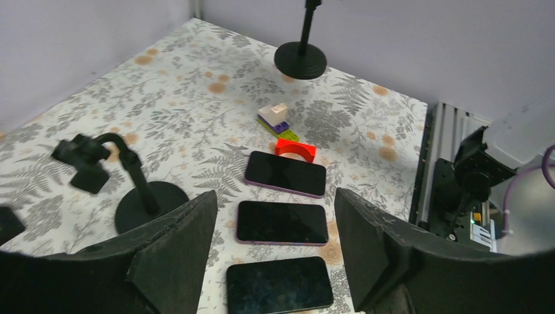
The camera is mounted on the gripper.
Query: Suppose the green block at 288,134 and the phone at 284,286 traded spots. Would the green block at 288,134 then be nearer the camera than the phone? Answer in JSON.
Result: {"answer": "yes"}
Query: If the items were numbered upward starting from the bottom of the picture, which of the green block at 288,134 or the phone gets the smaller number? Answer in JSON.
Result: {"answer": "the phone"}
